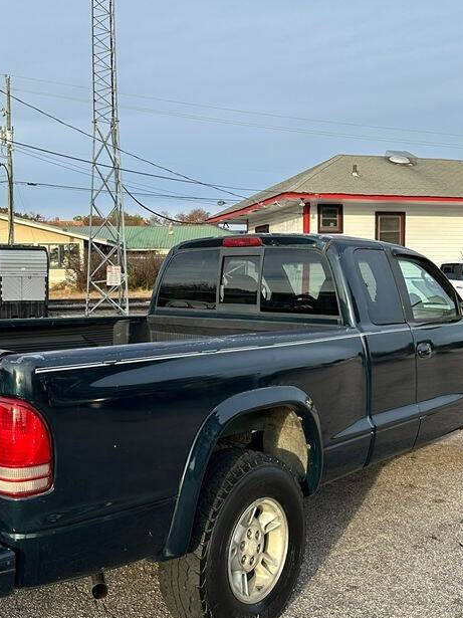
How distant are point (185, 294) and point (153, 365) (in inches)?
96.9

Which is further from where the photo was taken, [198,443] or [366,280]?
[366,280]

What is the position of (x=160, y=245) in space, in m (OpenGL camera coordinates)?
(-5.49, 4.86, -57.02)

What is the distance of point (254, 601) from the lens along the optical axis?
129 inches

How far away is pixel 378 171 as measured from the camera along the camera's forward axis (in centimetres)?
2627

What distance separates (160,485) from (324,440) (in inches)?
47.5

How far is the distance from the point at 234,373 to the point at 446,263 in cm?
1652

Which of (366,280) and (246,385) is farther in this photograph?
(366,280)

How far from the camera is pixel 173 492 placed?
2.89 m

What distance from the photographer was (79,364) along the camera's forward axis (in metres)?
2.58

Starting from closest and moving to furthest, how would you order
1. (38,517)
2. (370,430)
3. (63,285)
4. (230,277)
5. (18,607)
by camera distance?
(38,517) < (18,607) < (370,430) < (230,277) < (63,285)

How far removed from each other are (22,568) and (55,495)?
27cm

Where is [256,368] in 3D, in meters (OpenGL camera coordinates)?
(0.11, -0.26, -3.31)

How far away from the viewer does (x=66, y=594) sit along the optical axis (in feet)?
12.1

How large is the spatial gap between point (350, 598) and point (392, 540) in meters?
0.87

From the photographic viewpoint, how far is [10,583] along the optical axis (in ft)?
8.10

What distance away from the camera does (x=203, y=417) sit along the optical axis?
119 inches

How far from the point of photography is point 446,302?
209 inches

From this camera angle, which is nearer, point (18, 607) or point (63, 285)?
point (18, 607)

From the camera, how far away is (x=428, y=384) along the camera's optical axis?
4777mm

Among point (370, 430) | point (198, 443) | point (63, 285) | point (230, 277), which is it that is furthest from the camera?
point (63, 285)

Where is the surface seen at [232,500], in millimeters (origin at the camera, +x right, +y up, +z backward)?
(4, -803, -3101)

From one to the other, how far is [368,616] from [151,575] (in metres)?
1.15
